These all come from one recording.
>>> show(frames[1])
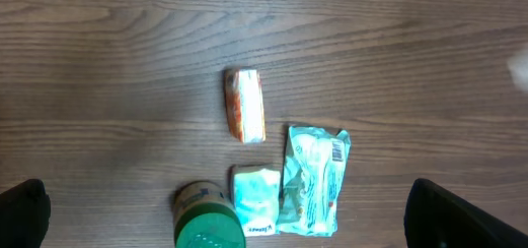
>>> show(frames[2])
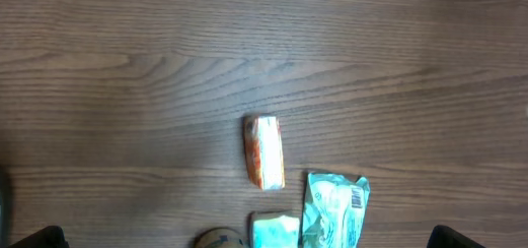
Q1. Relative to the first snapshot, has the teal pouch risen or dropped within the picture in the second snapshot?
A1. dropped

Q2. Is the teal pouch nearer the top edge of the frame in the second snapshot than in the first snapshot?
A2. no

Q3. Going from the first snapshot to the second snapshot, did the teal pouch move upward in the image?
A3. no

